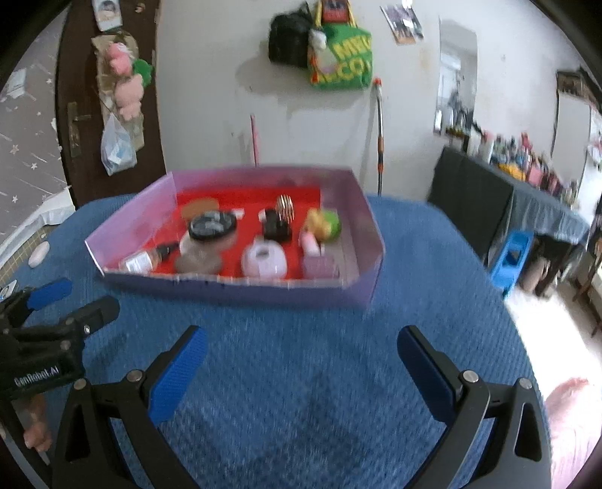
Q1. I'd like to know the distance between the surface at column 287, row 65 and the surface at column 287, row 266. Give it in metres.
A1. 1.196 metres

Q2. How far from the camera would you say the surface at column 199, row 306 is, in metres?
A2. 0.201 metres

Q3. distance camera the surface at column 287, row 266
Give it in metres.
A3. 0.244 metres

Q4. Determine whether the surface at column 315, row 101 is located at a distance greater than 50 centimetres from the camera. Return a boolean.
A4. true

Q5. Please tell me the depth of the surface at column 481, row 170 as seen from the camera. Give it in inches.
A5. 31.1 inches

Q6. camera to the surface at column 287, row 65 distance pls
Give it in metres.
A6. 0.873 metres

